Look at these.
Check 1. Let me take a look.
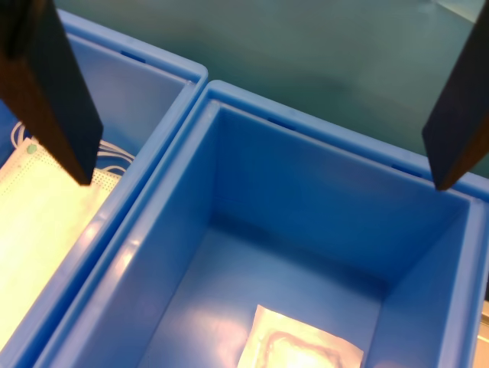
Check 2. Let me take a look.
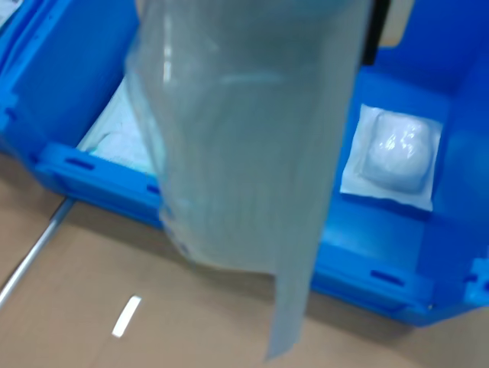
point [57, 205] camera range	36 cm
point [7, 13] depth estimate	44 cm
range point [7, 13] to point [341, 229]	36 cm
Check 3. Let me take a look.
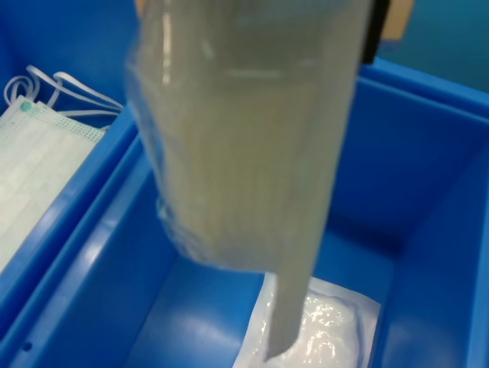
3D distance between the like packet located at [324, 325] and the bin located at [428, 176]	10 cm
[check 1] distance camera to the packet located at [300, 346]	27 cm
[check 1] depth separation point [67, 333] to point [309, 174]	8 cm
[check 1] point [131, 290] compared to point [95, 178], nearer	Point [131, 290]
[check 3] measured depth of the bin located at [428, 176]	25 cm
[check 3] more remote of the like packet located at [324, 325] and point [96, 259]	The like packet located at [324, 325]
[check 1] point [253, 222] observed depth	33 cm
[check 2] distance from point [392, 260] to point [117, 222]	21 cm
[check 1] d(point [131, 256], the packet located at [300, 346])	12 cm
